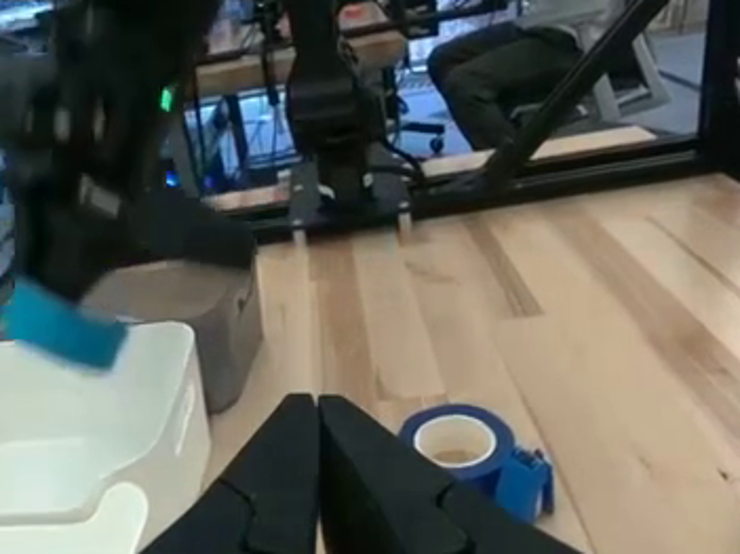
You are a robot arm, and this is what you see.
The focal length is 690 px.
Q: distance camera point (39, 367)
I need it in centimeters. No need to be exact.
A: 42 cm
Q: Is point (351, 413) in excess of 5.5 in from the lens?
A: no
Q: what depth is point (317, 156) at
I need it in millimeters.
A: 699 mm
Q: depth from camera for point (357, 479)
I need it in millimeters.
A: 79 mm
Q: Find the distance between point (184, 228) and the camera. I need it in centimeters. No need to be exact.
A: 28 cm
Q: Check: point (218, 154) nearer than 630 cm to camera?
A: yes
